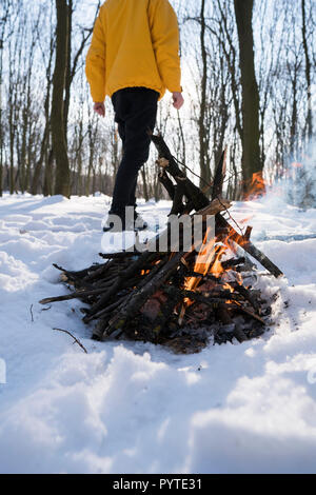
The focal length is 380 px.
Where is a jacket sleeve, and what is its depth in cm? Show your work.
Position in the image: (97, 61)
Opposite edges: (96, 101), (101, 7)
Size in the image = √((101 - 96)² + (101 - 7)²) = 94 px
Actual size ≈ 55.5 cm
Distance = focal length × actual size / size in the image = 380 × 55.5 / 94 = 224.4 cm
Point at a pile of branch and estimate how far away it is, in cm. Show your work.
Position in the image: (166, 275)
Opposite edges: (42, 302), (253, 245)
Size in the image = √((253 - 42)² + (302 - 245)²) = 219 px
Actual size ≈ 77.6 cm
Distance = focal length × actual size / size in the image = 380 × 77.6 / 219 = 134.6 cm
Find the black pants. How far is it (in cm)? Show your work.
Position in the image: (133, 140)
Opposite edges: (121, 214), (139, 87)
Size in the image = √((139 - 121)² + (214 - 87)²) = 128 px
Actual size ≈ 71.2 cm
Distance = focal length × actual size / size in the image = 380 × 71.2 / 128 = 211.4 cm
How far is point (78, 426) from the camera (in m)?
0.877
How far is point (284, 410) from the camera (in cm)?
88.7
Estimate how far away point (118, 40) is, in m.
2.116
